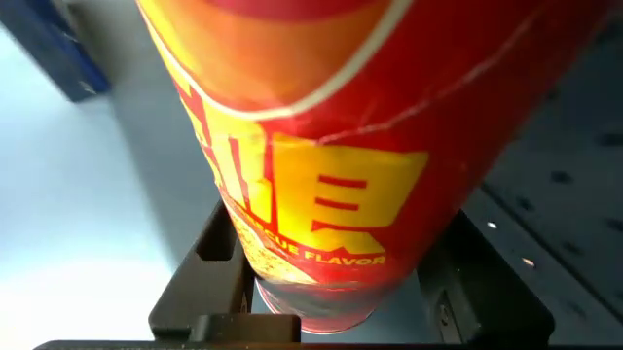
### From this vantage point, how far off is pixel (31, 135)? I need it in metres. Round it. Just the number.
0.25

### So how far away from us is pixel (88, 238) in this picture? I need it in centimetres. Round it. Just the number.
21

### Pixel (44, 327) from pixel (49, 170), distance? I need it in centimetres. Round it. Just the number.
11

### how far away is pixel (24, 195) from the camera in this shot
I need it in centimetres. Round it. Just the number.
22

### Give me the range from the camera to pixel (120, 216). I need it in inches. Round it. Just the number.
8

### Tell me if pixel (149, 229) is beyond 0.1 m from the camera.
yes

